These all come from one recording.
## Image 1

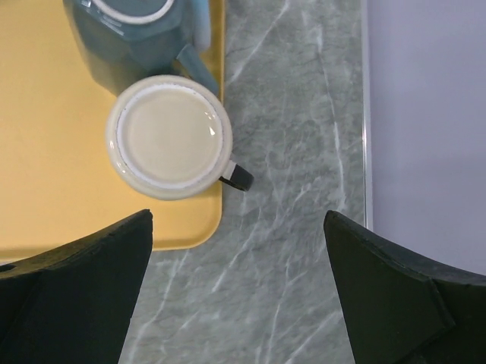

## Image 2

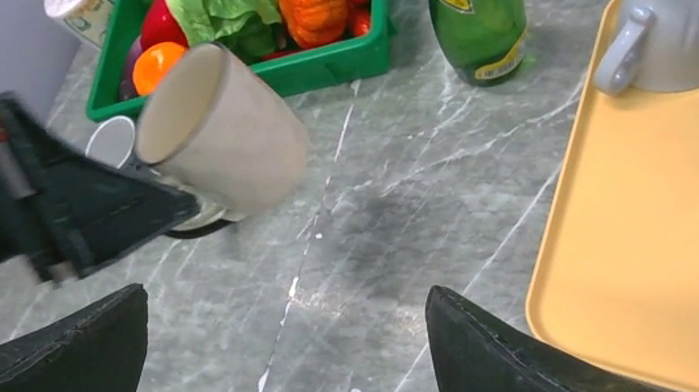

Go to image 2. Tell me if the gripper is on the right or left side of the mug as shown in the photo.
Right.

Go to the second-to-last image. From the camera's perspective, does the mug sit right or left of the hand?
Left.

